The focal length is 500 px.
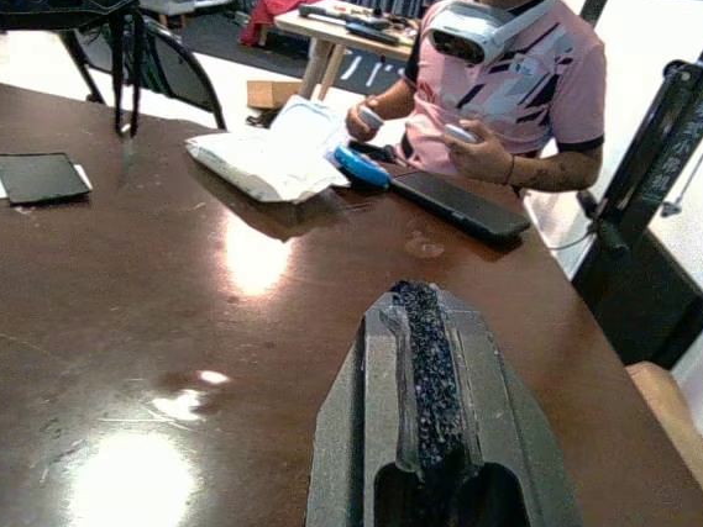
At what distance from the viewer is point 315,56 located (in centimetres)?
141.9

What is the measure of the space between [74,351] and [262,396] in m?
0.10

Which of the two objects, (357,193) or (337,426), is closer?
(337,426)

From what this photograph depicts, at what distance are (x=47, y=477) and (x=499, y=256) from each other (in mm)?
383

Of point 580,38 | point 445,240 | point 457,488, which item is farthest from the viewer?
point 580,38

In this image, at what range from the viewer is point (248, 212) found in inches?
17.52

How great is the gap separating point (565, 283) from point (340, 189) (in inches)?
9.37

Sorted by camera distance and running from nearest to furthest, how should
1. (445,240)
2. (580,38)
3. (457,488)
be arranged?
(457,488) → (445,240) → (580,38)

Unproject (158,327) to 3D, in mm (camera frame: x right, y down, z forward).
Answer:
(-116, 38, 305)

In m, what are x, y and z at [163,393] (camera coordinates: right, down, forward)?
(-0.098, 0.067, 0.265)

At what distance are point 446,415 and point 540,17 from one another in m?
0.92

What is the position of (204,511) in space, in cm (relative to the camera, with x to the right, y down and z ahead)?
(-6.2, 10.5, 21.7)

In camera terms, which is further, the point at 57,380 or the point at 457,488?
the point at 57,380

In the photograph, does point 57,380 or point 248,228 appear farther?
point 248,228

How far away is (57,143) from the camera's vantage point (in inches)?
18.72

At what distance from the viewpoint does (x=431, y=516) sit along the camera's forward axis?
0.07m

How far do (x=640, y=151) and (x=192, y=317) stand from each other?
0.78m

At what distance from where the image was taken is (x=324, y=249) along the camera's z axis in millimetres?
416

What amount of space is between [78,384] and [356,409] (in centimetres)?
23.3

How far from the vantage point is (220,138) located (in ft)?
1.66

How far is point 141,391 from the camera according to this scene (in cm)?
26.3

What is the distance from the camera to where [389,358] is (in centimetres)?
8.0

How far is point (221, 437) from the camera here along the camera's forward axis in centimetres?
24.9
